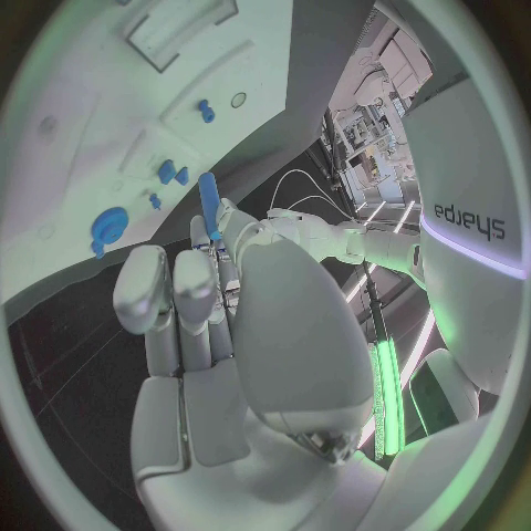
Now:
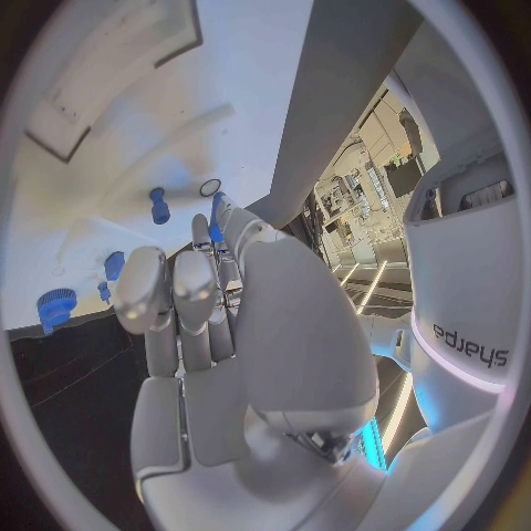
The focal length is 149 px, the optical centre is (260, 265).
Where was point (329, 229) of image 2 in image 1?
[352, 163]
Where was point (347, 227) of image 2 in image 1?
[373, 161]
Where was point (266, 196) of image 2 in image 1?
[282, 111]
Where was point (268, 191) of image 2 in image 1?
[284, 107]
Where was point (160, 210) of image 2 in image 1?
[208, 112]
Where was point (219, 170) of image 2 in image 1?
[245, 86]
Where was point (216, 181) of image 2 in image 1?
[242, 95]
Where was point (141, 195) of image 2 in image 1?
[192, 106]
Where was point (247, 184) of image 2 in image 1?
[266, 99]
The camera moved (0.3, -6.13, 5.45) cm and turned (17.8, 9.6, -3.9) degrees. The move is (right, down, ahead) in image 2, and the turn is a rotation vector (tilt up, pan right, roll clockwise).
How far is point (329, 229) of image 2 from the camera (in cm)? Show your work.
In image 1: (352, 163)
Lens distortion: too large to triangulate
Depth ≈ 294.2 cm
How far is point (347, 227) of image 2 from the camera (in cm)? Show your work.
In image 1: (373, 161)
Lens distortion: too large to triangulate
Depth ≈ 298.0 cm
